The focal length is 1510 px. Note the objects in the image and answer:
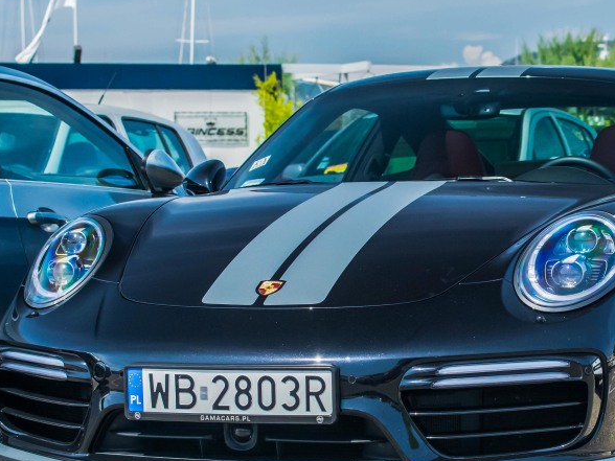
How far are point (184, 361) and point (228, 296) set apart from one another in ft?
0.82

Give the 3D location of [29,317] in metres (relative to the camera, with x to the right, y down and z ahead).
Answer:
(-0.74, 0.23, 4.10)

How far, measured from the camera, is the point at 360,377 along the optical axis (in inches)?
140

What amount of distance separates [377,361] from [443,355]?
159 mm

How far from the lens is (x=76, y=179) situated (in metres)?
5.88

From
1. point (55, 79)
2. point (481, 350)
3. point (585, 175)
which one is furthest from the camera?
point (55, 79)

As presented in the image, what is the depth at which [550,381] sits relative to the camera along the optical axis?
3557mm

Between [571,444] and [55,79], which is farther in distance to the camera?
[55,79]

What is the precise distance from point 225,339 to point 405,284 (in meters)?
0.47

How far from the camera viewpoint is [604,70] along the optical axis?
17.0ft

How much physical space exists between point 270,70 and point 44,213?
171 ft

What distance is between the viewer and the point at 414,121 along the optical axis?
517cm

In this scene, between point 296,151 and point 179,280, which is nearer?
point 179,280

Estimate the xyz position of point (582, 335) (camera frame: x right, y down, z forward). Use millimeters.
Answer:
(660, 252, 3606)

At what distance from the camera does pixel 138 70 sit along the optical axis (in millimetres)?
54801

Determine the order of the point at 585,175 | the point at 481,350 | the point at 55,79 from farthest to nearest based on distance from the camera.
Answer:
the point at 55,79
the point at 585,175
the point at 481,350

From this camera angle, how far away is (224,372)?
3607mm

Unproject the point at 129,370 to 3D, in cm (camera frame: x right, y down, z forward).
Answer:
(-43, 34, 373)

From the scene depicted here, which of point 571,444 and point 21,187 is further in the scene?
point 21,187

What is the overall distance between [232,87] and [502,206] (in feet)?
173

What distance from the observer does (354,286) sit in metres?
3.80

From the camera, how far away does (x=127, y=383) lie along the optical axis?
372 centimetres

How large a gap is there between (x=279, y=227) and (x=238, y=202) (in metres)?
0.38
